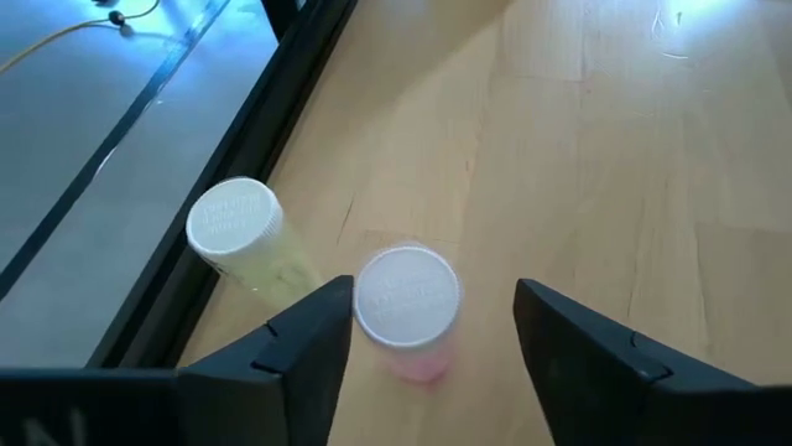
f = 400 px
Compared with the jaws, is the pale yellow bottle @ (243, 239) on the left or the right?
Going by the photo, left.

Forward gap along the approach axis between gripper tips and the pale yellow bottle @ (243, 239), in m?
0.008 meters.

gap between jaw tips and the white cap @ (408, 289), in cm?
1.5 centimeters in a straight line.

